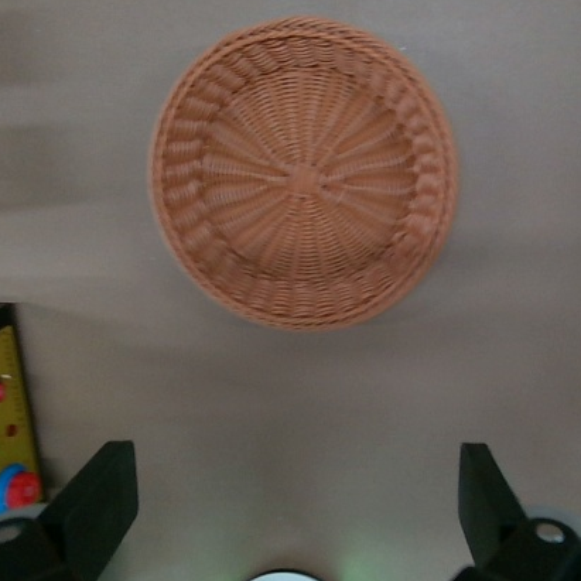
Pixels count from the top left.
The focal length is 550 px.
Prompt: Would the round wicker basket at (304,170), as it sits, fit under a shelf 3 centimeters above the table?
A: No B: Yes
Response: A

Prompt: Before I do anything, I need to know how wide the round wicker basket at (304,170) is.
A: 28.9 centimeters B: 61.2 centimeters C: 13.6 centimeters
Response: A

